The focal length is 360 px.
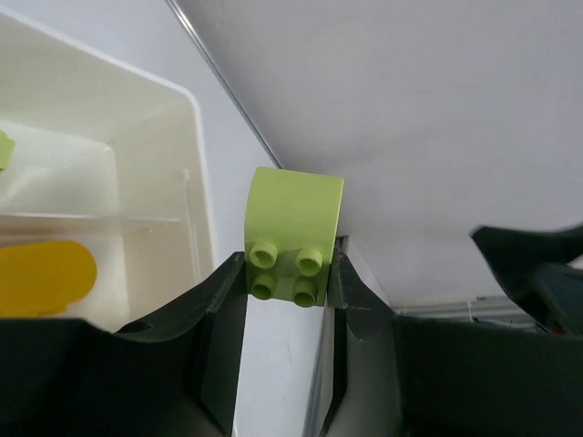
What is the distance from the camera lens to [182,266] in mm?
257

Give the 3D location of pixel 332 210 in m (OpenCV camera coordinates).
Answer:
(0.014, -0.004, 0.126)

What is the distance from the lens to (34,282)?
0.642 feet

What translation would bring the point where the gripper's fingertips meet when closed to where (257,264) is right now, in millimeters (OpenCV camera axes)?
(-6, -1, -21)

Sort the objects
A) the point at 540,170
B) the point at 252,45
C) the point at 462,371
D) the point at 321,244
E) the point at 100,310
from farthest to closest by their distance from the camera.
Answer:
the point at 540,170
the point at 252,45
the point at 100,310
the point at 321,244
the point at 462,371

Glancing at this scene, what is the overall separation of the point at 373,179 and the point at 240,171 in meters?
0.25

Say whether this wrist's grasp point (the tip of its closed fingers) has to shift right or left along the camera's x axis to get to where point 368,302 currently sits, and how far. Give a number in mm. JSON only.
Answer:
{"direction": "right", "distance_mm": 26}

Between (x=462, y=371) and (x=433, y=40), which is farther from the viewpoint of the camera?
(x=433, y=40)

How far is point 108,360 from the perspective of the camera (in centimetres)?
3.3

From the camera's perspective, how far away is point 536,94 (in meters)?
0.45

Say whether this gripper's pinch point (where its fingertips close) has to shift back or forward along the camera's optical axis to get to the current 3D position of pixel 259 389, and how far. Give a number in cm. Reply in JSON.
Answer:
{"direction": "back", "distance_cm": 6.0}

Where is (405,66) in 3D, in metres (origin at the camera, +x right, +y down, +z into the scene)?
(0.146, -0.199, 0.455)

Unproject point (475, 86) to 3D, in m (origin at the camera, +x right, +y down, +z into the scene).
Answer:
(0.236, -0.175, 0.457)

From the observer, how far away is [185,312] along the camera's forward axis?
8.3cm

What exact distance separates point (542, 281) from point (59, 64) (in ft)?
0.98

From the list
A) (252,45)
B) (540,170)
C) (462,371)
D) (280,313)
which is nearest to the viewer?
(462,371)

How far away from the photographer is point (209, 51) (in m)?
0.47

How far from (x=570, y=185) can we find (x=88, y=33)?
2.131ft

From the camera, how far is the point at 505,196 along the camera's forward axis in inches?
22.73

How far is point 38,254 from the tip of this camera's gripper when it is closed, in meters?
0.15

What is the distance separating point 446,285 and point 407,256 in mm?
134

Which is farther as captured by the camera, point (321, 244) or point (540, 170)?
point (540, 170)

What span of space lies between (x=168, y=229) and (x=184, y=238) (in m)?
0.02

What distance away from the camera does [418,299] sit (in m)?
0.84

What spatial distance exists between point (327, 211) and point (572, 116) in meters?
0.51

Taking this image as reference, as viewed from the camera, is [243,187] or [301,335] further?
[243,187]

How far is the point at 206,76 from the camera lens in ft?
1.42
